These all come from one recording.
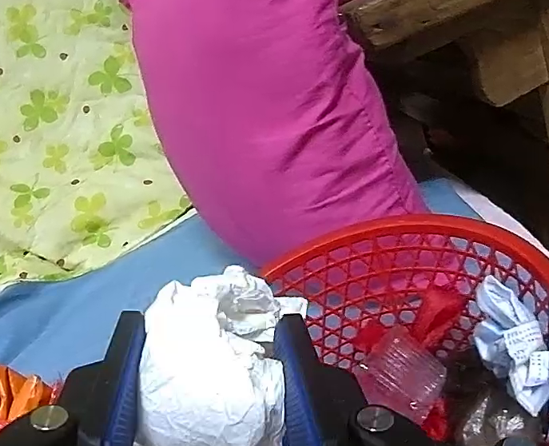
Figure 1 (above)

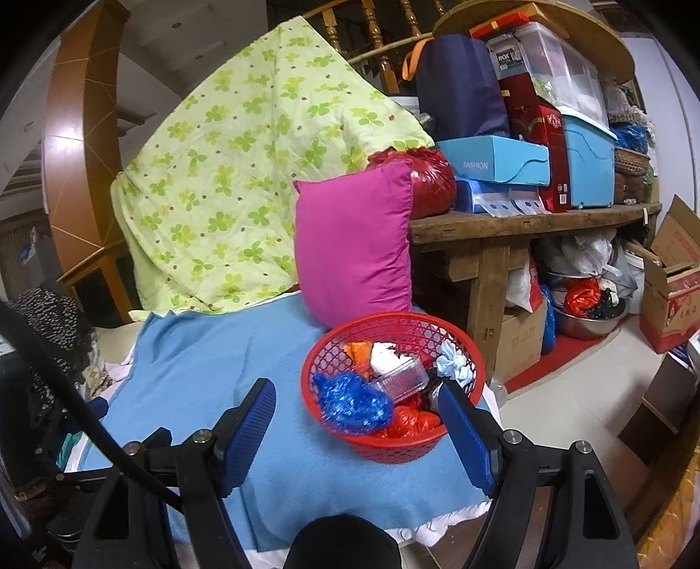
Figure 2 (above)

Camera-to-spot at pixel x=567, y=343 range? 954 millimetres
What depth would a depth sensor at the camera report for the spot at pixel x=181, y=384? 582 millimetres
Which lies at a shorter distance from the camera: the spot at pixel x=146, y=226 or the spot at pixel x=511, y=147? The spot at pixel x=511, y=147
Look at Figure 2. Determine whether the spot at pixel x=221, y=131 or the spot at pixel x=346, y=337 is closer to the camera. The spot at pixel x=346, y=337
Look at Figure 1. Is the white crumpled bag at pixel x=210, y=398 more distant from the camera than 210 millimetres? No
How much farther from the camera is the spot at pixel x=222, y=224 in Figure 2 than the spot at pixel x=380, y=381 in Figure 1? 824 millimetres
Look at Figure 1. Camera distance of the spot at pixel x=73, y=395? 85 millimetres
